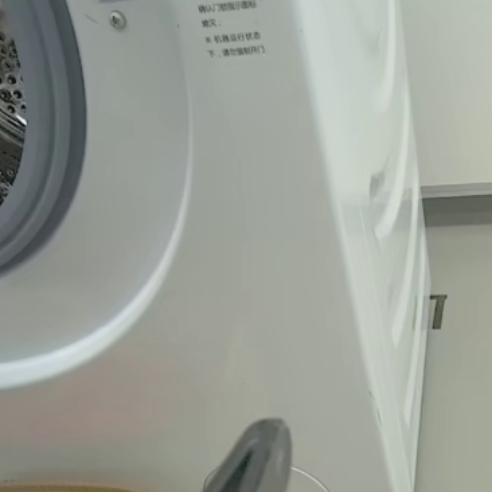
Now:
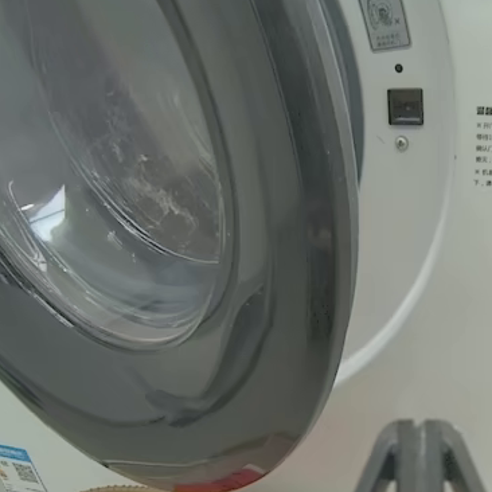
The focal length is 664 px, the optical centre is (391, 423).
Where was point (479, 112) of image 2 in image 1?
out of view
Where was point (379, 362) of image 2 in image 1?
[168, 294]
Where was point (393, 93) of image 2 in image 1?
out of view
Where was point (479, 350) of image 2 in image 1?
[273, 261]
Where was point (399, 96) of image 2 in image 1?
out of view
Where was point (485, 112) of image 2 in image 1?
out of view
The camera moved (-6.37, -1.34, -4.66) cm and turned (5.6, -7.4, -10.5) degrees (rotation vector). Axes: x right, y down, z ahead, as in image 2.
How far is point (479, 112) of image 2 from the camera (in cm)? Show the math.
Same point in image 1: out of view, so can't triangulate
Estimated depth ≈ 37.2 cm
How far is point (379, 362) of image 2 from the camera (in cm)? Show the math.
Same point in image 1: (168, 294)
Lens distortion: small
Without the rotation = (168, 294) rotated by (-5.6, 7.4, 10.5) degrees = (282, 334)
Parallax in x = 282 - 379 = -97 px
Pixels from centre = 282 - 391 = -109 px
Depth = (focal length * move right - pixels from centre * move ahead) / parallax = (664 * (-6.37) - (-109) * (-4.66)) / (-97) = (-4229.68 - 507.94) / (-97) = -4737.62 / (-97) = 48.8 cm
